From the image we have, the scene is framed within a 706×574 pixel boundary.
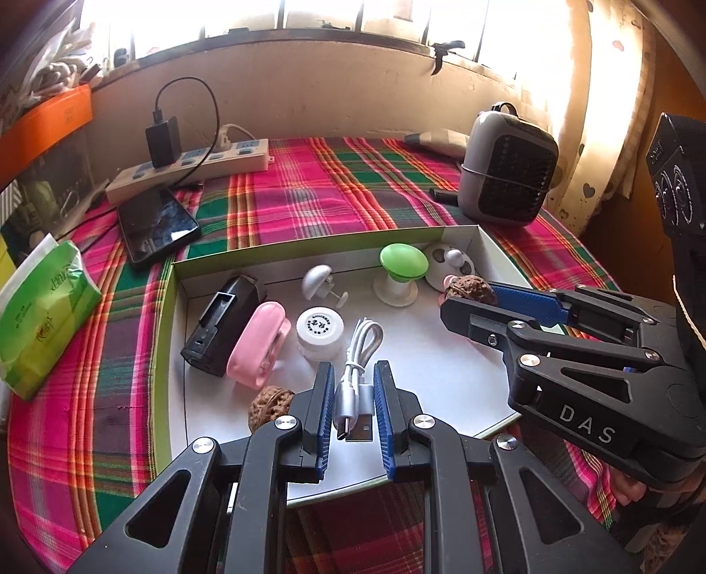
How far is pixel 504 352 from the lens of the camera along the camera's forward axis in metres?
0.10

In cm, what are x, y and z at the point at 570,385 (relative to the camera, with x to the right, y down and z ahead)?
(6.1, 2.4, 5.5)

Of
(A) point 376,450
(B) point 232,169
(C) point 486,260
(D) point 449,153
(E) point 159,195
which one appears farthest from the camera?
(D) point 449,153

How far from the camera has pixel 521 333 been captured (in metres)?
0.09

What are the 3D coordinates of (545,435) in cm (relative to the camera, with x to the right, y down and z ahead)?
(13.1, 9.2, 13.3)

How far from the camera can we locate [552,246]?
0.29m

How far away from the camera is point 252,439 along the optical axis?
0.07 metres

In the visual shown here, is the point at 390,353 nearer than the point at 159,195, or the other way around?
the point at 390,353

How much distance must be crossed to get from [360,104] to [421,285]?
0.42m

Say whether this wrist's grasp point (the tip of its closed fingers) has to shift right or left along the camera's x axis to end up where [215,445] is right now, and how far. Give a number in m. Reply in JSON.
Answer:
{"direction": "left", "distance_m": 0.040}

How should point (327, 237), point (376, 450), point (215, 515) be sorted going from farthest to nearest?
point (327, 237) > point (376, 450) > point (215, 515)

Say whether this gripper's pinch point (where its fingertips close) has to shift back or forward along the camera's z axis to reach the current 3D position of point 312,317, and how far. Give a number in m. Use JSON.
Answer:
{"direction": "forward", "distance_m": 0.023}

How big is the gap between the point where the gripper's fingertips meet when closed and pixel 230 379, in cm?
7.2

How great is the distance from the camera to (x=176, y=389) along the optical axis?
0.12 m

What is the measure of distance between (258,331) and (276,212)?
157mm

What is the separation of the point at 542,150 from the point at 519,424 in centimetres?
27.2

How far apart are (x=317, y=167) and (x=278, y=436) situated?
34.5cm

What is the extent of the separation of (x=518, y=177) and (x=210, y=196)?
0.35m

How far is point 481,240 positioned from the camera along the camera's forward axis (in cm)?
21.1

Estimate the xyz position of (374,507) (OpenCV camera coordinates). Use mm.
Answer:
(11, 103, 107)

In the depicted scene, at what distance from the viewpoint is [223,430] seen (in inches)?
4.77

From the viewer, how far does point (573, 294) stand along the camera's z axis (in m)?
0.12

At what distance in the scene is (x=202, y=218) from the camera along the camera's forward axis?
238mm

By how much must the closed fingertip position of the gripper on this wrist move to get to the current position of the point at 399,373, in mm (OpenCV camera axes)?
(28, 9, 26)

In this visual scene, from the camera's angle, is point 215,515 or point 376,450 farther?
point 376,450

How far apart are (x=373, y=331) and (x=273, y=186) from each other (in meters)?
0.23
